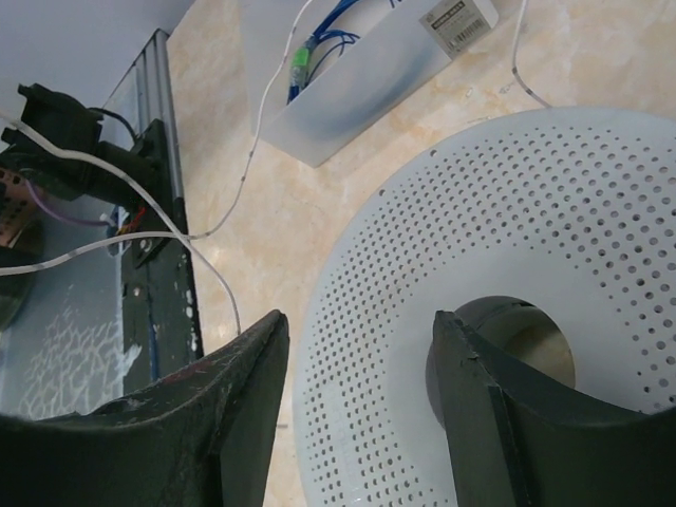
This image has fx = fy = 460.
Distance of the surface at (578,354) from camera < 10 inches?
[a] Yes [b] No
[a] Yes
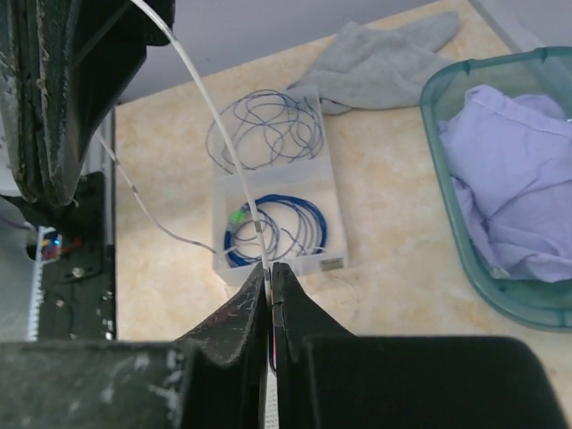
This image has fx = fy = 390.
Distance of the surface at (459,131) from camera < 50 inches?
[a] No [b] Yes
[b] Yes
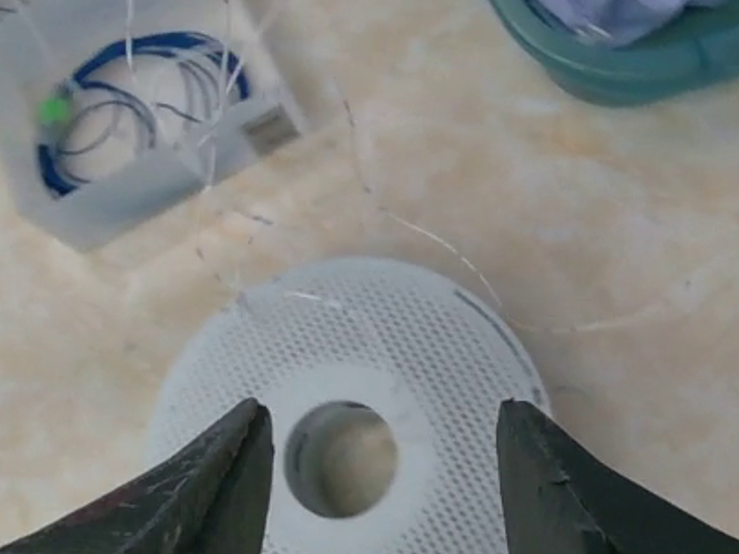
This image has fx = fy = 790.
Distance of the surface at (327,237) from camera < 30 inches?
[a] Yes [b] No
[a] Yes
